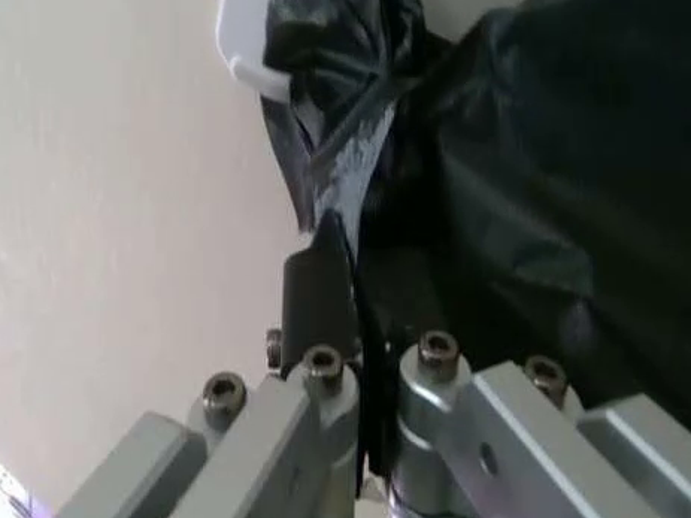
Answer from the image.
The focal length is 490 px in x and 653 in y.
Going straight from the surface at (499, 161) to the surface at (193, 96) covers 147 mm.
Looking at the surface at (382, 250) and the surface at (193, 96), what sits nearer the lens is the surface at (382, 250).
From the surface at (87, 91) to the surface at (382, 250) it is 201 mm.
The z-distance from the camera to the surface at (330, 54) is 136 mm.
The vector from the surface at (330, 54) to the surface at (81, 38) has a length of 167 mm.
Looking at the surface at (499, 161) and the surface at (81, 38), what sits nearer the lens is the surface at (499, 161).
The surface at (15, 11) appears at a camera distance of 240 mm.
